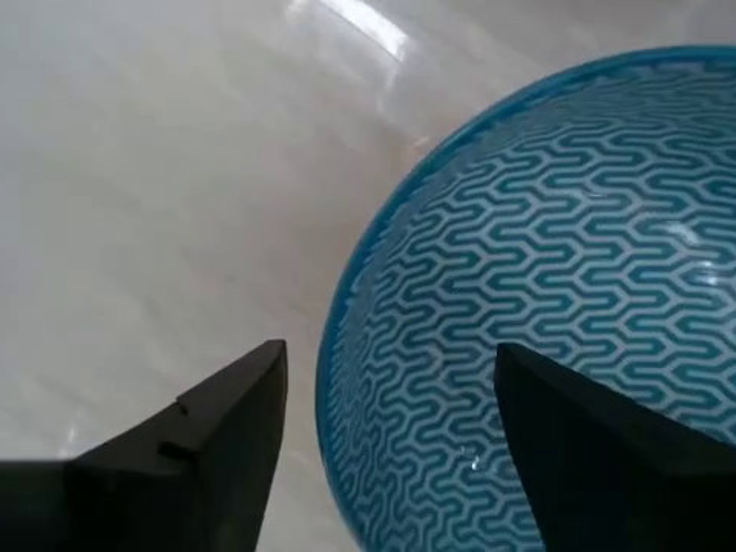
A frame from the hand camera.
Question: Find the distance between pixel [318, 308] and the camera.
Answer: Around 14.1cm.

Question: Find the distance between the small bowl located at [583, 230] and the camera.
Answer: Around 11.9cm.

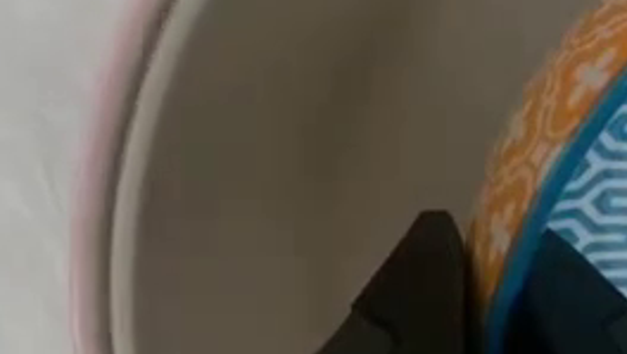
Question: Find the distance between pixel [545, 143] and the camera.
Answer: Around 8.2cm.

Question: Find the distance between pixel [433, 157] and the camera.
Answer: Around 17.6cm.

